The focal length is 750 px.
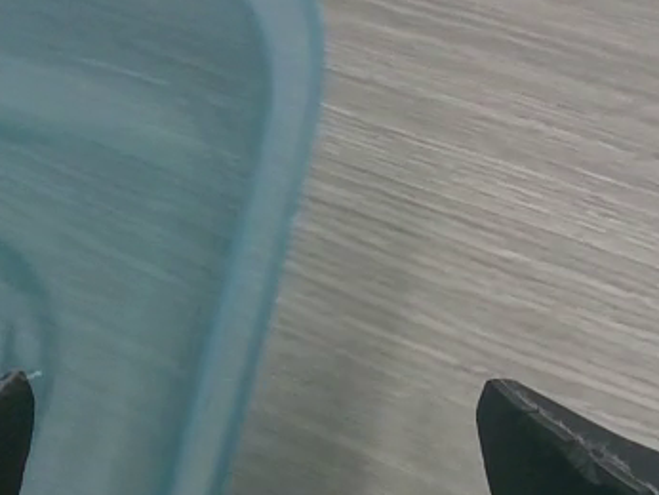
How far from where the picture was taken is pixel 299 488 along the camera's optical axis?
0.210 meters

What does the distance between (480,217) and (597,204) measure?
37mm

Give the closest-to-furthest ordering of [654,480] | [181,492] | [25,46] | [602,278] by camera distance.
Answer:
1. [654,480]
2. [181,492]
3. [602,278]
4. [25,46]

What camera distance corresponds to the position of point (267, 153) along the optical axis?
0.856ft

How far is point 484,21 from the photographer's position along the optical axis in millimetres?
284

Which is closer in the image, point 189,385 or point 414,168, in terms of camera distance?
point 189,385

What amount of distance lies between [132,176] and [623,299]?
0.165m

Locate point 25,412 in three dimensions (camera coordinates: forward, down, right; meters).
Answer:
(0.144, 0.033, -0.061)

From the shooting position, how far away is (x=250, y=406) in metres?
0.221

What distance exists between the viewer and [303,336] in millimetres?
231

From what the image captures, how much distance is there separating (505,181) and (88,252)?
140mm

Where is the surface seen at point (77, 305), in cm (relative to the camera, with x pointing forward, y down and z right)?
(23.6, 1.9, -8.2)

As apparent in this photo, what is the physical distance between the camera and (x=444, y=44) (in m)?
0.280

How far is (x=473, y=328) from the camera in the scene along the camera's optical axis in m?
0.231

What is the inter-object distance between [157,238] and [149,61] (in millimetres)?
75

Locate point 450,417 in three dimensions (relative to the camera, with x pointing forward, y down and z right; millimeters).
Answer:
(219, 50, 35)

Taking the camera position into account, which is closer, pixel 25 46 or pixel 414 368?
pixel 414 368

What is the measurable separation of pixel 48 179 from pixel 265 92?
0.083m

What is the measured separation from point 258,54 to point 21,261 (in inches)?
4.46

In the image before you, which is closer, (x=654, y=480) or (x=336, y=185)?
(x=654, y=480)

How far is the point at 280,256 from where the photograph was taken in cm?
24.3

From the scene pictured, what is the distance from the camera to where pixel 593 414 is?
218 millimetres

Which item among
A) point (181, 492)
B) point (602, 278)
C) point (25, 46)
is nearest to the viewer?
point (181, 492)
